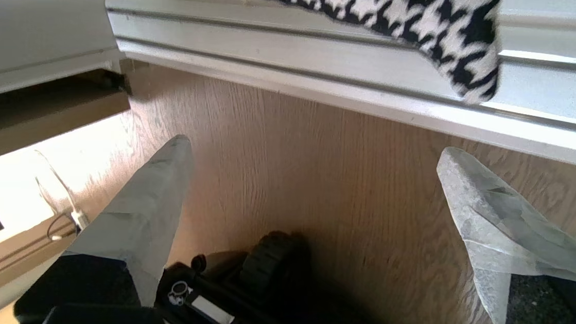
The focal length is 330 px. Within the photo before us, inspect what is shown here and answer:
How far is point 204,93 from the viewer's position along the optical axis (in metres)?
0.56

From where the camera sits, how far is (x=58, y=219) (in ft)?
4.89

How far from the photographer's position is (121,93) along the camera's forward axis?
0.68 metres

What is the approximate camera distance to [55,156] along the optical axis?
1.21m

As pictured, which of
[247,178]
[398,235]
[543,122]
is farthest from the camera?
[247,178]

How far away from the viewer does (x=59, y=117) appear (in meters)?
0.60

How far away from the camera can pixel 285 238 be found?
0.59 meters

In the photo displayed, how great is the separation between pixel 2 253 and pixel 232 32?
5.093ft

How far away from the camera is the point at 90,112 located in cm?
64.0

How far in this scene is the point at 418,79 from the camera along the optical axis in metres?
0.28

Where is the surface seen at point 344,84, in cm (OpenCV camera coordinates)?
(5.5, -7.6, 32.7)

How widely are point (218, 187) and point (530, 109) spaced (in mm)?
533

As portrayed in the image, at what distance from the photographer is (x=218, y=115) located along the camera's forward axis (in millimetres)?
562

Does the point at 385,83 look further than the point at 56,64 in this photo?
No

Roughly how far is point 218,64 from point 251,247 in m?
0.41

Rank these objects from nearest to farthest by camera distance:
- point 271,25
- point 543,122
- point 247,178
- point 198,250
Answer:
point 543,122 < point 271,25 < point 247,178 < point 198,250

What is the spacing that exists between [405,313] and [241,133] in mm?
390

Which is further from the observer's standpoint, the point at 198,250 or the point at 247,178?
the point at 198,250

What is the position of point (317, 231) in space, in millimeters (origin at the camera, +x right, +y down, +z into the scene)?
(48, 115, 550)

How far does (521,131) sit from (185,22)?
0.37m

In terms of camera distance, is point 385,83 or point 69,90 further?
point 69,90

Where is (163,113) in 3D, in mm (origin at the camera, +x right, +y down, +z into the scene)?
(-246, -96, 655)

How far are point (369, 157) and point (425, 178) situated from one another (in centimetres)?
7.2
